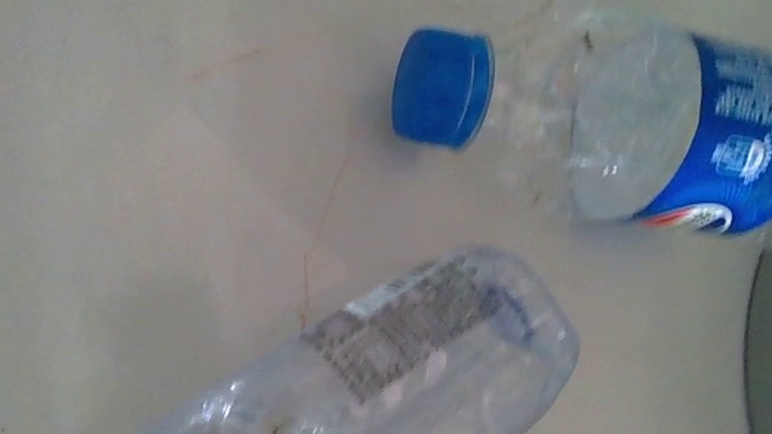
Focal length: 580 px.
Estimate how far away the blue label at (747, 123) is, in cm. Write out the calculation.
Actual size ~ 5.0 cm
Opposite edges: (712, 230), (770, 54)
Size in the image = sqrt((770 - 712)**2 + (230 - 54)**2) = 185 px
Depth = focal length * actual size / size in the image = 580 * 5.0 / 185 = 15.7 cm
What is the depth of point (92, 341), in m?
0.154
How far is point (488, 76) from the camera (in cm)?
15.0
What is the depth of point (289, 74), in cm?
17.4
